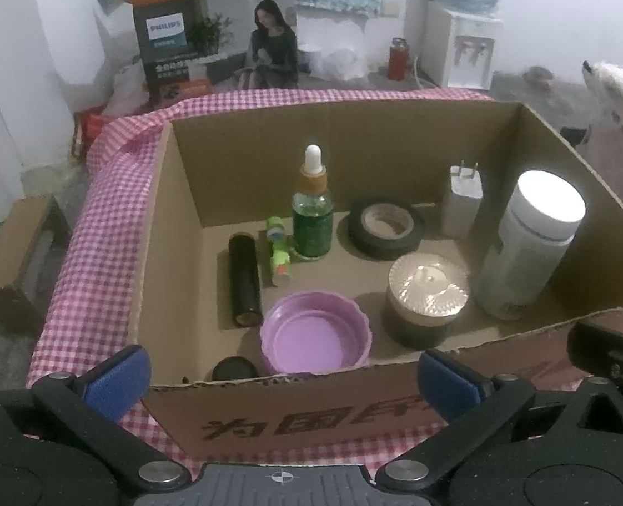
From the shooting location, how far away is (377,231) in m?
0.35

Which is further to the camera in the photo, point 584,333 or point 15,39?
point 15,39

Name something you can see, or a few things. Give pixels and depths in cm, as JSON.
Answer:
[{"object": "black tube", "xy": [244, 285], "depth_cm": 29.5}, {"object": "cardboard box", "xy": [394, 138], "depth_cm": 33.3}, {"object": "white plug adapter", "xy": [463, 199], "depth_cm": 32.5}, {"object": "purple lid", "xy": [316, 335], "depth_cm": 28.1}, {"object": "black tape roll", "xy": [386, 227], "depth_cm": 35.8}]

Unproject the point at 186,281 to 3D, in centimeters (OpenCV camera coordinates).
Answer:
(-8.4, 1.9, 27.2)

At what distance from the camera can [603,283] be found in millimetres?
247

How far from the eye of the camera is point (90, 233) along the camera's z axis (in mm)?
349

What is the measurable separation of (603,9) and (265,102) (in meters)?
2.16

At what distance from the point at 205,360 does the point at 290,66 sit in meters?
1.02

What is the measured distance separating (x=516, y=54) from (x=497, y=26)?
36.5 centimetres

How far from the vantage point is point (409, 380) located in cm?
17.3

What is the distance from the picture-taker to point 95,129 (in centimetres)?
115.0

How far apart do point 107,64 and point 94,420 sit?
1793mm

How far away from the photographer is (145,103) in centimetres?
115.8

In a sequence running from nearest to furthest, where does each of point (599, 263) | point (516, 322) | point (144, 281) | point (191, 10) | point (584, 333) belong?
point (584, 333) → point (144, 281) → point (599, 263) → point (516, 322) → point (191, 10)

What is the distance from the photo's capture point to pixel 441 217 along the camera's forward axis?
35.4cm

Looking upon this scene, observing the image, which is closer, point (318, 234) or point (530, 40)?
point (318, 234)

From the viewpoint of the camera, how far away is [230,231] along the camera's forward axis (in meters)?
0.36

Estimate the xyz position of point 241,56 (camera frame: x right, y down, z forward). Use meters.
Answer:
(-0.184, -0.538, 1.041)
